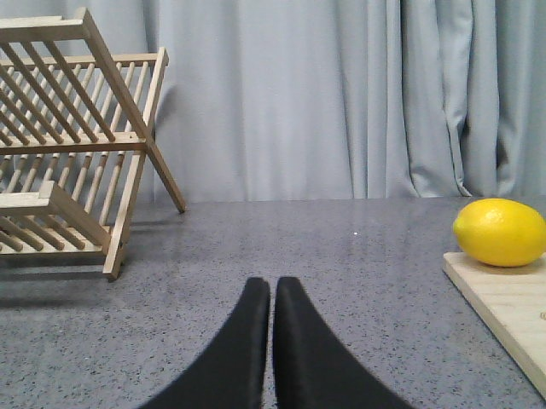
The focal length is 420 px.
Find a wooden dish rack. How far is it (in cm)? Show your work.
Position in the image: (80, 212)
Edges: (92, 19), (92, 255)
Size in the image = 255 - 19 = 236 px
Real size ≈ 23.8 cm
Depth = focal length * real size / size in the image = 420 * 23.8 / 236 = 42.4 cm
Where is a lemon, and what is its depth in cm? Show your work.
Position in the image: (501, 232)
Edges: (499, 198), (499, 266)
Size in the image = 266 - 198 = 68 px
Real size ≈ 6.2 cm
Depth = focal length * real size / size in the image = 420 * 6.2 / 68 = 38.3 cm
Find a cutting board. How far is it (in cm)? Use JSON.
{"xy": [507, 297], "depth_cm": 34.8}
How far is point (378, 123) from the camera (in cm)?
73.7
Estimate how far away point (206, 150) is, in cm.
77.4
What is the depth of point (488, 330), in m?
0.335
